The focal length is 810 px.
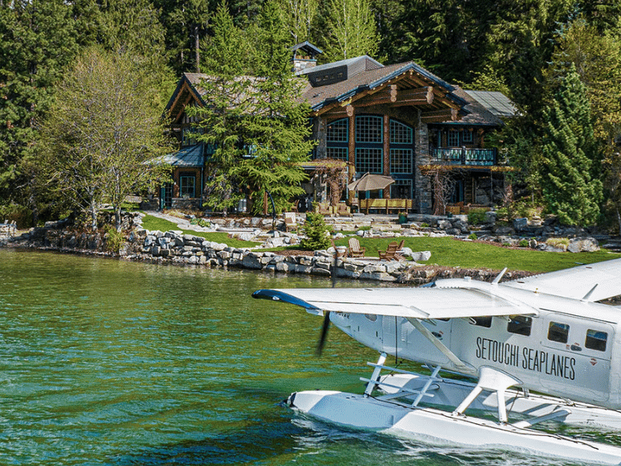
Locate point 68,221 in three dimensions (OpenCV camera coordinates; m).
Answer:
(-17.35, -0.85, 56.35)

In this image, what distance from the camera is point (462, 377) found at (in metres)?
18.5

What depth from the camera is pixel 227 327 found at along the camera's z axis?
86.0ft

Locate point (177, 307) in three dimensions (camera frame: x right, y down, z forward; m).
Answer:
(-5.03, 2.75, 29.92)

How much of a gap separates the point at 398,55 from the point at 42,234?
127 feet

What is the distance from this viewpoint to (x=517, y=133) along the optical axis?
56251mm

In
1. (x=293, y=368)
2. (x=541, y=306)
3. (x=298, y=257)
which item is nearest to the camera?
(x=541, y=306)

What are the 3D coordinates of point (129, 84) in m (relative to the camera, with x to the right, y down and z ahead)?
(-12.69, -10.36, 55.10)

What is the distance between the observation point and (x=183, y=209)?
61.0 m

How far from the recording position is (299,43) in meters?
74.9

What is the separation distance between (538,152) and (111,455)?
41.7 metres

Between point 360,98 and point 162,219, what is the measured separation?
1688 centimetres

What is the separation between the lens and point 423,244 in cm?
4198

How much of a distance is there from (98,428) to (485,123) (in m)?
49.5

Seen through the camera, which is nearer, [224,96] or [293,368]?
[293,368]

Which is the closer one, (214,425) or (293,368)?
(214,425)

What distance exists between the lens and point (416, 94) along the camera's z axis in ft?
193

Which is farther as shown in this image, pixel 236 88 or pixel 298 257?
pixel 236 88

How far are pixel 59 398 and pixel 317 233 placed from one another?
86.7 ft

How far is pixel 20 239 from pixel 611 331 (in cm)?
5041

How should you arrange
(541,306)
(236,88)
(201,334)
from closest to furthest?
(541,306) < (201,334) < (236,88)

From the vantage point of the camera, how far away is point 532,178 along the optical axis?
49.6m

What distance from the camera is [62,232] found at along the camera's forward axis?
55.0 metres
